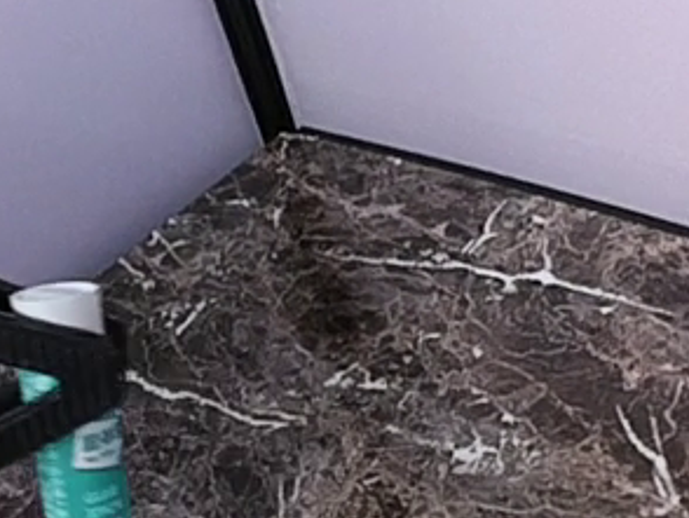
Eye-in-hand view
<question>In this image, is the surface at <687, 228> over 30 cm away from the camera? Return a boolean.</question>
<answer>True</answer>
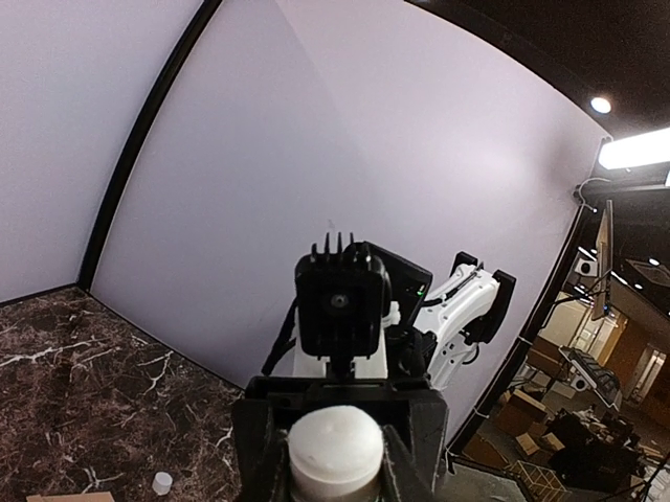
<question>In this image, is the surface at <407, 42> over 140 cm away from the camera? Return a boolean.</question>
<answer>False</answer>
